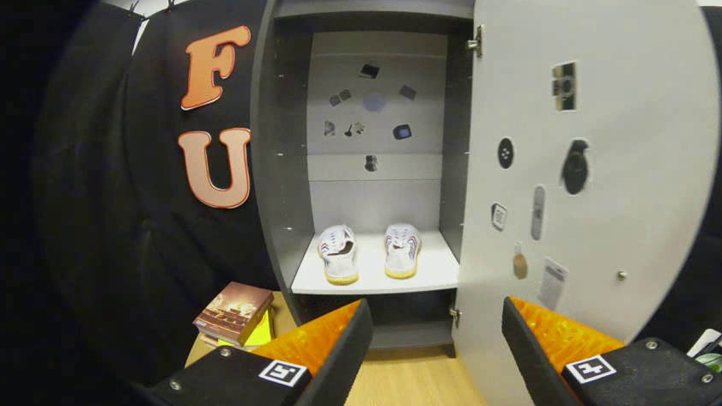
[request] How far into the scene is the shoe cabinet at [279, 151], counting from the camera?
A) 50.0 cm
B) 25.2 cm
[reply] A
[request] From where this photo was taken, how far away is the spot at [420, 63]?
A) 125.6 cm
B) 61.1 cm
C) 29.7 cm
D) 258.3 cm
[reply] B
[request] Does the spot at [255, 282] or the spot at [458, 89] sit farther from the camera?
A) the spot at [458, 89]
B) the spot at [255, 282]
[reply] B
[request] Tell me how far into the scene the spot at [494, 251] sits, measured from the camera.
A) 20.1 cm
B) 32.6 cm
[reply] B
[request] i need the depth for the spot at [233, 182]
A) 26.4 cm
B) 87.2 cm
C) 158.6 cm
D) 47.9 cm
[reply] B
